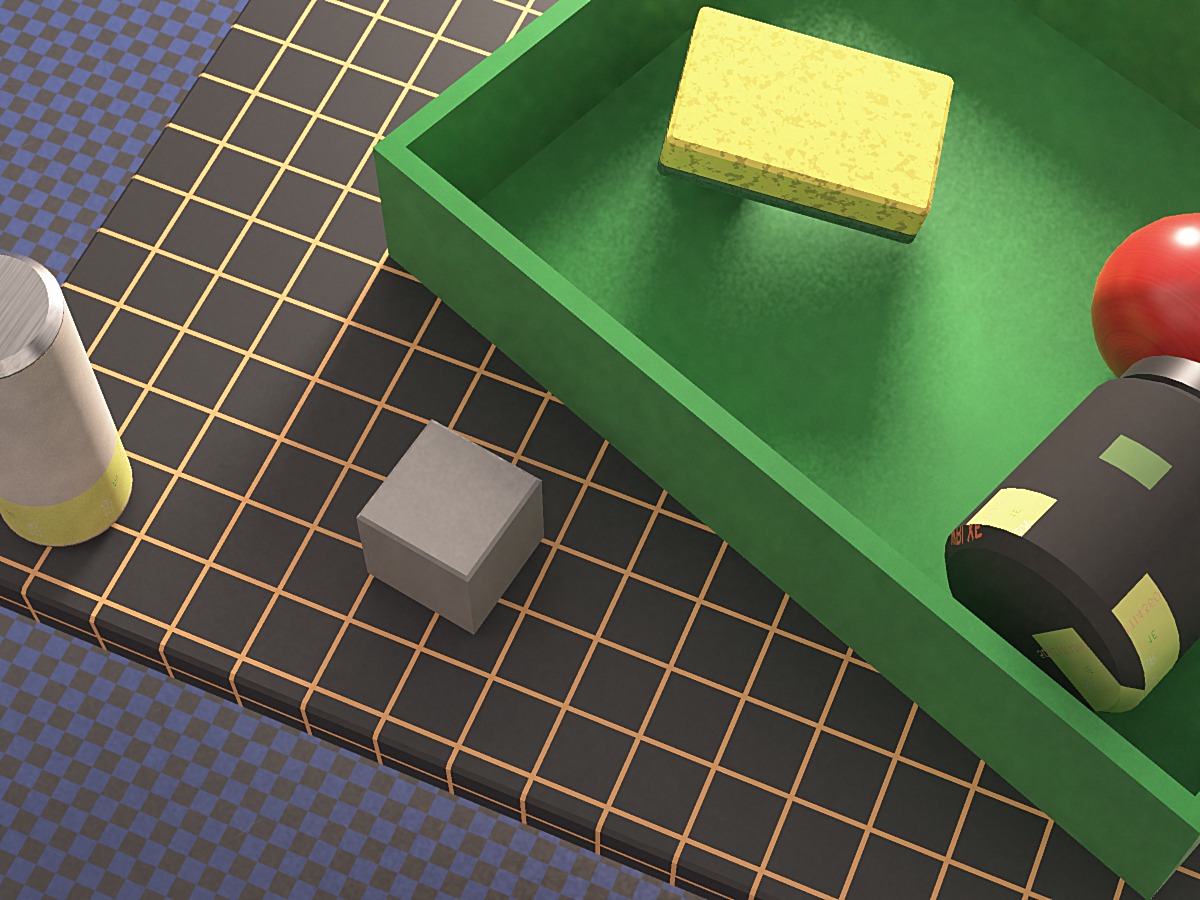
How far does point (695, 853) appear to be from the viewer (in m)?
0.78

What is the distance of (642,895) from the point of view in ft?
4.69

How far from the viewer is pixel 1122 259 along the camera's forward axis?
2.705 feet

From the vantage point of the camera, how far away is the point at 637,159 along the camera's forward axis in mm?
922

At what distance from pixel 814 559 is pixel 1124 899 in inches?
6.48

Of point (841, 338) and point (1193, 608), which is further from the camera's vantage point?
point (841, 338)

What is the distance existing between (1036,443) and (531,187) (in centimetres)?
24.0

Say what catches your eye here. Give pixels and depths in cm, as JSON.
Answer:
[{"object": "sponge", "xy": [807, 126], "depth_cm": 85.7}]

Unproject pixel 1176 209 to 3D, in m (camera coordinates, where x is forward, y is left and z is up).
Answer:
(0.910, -0.246, 0.103)

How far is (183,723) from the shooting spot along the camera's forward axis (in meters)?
1.49

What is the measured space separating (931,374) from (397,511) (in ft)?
0.76

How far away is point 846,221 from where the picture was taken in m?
0.86

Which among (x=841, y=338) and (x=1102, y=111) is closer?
(x=841, y=338)

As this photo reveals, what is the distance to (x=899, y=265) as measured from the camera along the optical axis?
0.90m

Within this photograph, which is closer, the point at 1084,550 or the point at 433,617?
the point at 1084,550

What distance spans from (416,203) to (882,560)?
23.7 cm

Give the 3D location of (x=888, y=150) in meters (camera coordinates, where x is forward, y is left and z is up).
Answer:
(0.858, -0.116, 0.120)

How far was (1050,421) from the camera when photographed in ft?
2.82
